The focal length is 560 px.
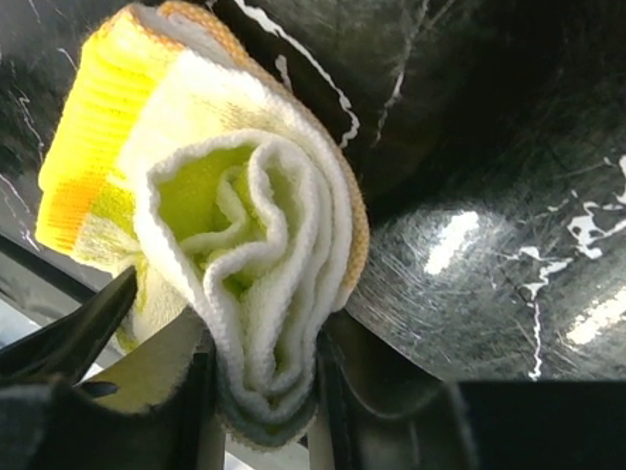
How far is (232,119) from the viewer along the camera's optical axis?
0.109 metres

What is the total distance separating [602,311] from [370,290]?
58 mm

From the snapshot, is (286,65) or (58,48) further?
(58,48)

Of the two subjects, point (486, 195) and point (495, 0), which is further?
point (486, 195)

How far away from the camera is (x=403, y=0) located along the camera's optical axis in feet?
0.287

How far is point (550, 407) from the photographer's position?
0.034m

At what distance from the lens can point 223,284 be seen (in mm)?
101

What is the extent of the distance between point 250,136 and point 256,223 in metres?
0.017

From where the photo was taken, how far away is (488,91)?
93 millimetres

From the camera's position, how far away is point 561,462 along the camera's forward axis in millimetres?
32

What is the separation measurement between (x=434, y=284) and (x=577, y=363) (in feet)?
0.122

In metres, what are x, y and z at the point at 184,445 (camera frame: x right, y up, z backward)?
(-0.017, -0.028, -0.073)

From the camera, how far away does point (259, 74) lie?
10.4cm

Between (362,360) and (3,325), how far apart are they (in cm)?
59.0

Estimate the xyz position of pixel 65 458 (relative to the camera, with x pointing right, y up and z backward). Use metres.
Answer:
(-0.018, -0.017, -0.040)

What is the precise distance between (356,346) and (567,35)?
5.7cm

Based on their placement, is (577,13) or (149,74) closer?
(577,13)

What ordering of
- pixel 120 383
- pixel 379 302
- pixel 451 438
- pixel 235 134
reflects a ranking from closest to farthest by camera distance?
pixel 451 438 < pixel 120 383 < pixel 235 134 < pixel 379 302

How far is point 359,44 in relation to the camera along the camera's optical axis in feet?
0.321

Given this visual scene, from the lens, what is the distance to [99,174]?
0.141 m

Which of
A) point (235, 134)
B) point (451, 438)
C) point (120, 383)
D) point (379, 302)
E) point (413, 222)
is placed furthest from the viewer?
point (379, 302)

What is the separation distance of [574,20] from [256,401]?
8.1cm

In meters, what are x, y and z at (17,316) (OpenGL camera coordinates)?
(-0.275, -0.077, -0.498)
